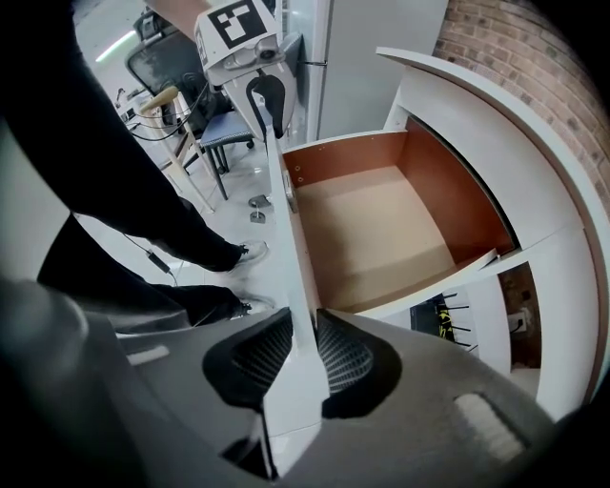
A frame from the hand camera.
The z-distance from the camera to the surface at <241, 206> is 877 millimeters.
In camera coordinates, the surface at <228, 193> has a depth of 932 millimeters.
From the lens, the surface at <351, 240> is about 257 millimeters away.
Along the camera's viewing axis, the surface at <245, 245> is 693 millimeters out.
